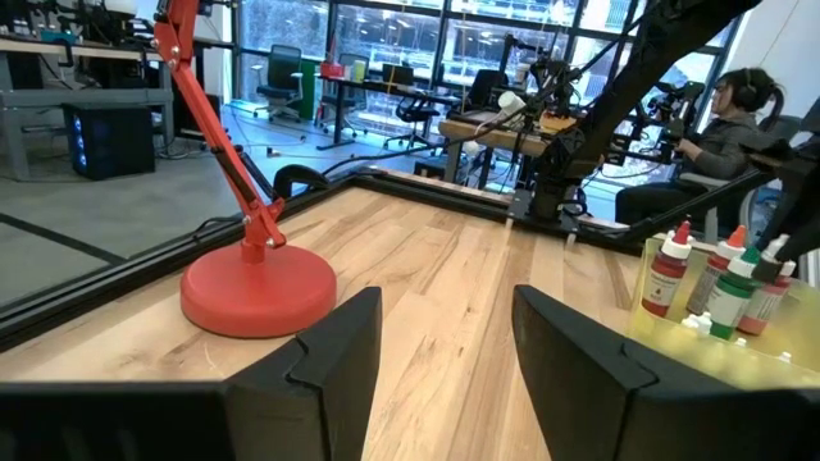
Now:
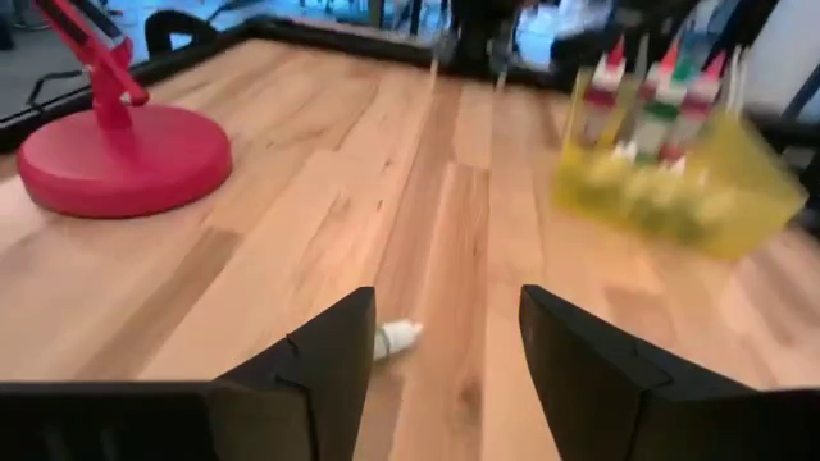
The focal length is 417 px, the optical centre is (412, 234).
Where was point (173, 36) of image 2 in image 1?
[294, 184]
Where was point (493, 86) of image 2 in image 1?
[564, 243]
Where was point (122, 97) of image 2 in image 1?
[268, 242]
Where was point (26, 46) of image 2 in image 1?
[164, 171]
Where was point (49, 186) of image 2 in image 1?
[199, 306]
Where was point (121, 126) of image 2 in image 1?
[257, 261]
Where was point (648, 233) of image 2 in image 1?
hidden
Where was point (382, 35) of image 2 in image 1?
[462, 190]
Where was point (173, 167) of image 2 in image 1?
[294, 299]
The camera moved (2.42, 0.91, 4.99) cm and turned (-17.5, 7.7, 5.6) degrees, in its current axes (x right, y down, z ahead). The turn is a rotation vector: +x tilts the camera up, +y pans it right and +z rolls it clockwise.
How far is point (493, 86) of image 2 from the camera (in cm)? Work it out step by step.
In image 1: (564, 243)
Lens distortion: small
With the camera's turn undone = (564, 243) rotated by (17.5, -7.7, -5.6) degrees = (502, 102)
Disparity in y = 102 - 86 = 16 px
Pixels from centre = 102 - 234 = -132 px
Depth = (focal length * move down - pixels from centre * move ahead) / disparity = (417 * 0.91 - (-132) * 4.99) / 16 = (379.47 - (-658.68)) / 16 = 1038.15 / 16 = 64.9 cm
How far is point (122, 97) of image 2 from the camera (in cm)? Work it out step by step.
In image 1: (268, 242)
Lens distortion: small
With the camera's turn undone = (268, 242) rotated by (17.5, -7.7, -5.6) degrees = (190, 127)
Disparity in x = 190 - 122 = 68 px
Pixels from centre = 190 - 412 = -222 px
Depth = (focal length * move right - pixels from centre * move ahead) / disparity = (417 * 2.42 - (-222) * 4.99) / 68 = (1009.14 - (-1107.78)) / 68 = 2116.92 / 68 = 31.1 cm
